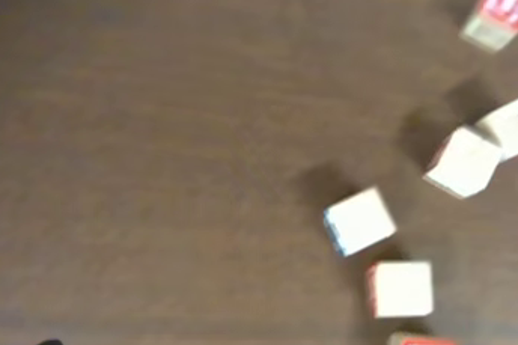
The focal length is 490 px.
the blocks z distance from camera (cm) ... 28
width (one of the blocks) (cm) ... 4
